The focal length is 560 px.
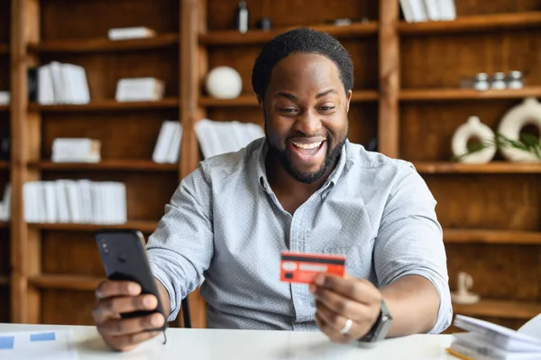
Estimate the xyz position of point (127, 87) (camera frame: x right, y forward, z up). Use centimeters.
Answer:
(-84, 330, 54)

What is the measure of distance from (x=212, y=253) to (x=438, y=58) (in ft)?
6.58

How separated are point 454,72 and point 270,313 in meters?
2.04

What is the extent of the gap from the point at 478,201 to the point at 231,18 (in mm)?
1729

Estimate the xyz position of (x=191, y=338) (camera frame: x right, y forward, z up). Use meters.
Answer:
(-0.15, 1.08, -0.30)

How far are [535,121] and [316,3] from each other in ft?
4.31

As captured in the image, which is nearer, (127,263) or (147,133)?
(127,263)

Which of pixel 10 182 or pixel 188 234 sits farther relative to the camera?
pixel 10 182

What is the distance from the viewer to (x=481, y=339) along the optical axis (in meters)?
0.97

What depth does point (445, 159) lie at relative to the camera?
9.84ft

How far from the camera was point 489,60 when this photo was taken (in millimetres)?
2916

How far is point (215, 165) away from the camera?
5.16 feet

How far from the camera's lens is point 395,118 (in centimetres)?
285

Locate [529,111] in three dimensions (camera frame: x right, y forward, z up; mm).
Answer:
(1251, 2721, 331)

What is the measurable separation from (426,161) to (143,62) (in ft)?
5.84

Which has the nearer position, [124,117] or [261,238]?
[261,238]

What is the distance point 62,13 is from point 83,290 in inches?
70.1

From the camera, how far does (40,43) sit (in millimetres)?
3408

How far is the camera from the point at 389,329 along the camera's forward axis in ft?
3.38

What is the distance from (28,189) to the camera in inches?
132

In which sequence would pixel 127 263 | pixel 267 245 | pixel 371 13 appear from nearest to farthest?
pixel 127 263, pixel 267 245, pixel 371 13

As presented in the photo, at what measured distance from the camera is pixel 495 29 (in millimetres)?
2883

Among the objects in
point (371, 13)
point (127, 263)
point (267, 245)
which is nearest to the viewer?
point (127, 263)
